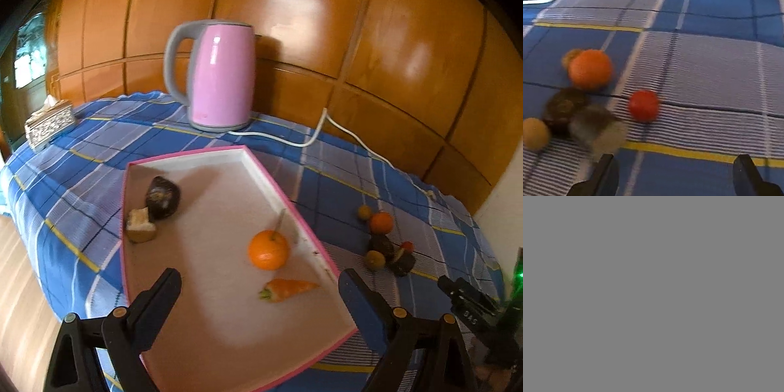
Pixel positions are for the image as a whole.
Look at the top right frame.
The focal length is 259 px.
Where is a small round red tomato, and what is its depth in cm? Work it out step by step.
Pixel: (644, 105)
Edge pixels: (641, 122), (645, 89)
Apparent span = sqrt((645 - 641)^2 + (122 - 89)^2) = 33 px
Real span ≈ 2.6 cm
Depth = focal length * real span / apparent span = 259 * 2.6 / 33 = 20.4 cm
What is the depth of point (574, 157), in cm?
18.2
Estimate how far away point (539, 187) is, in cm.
16.0
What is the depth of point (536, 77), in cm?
24.7
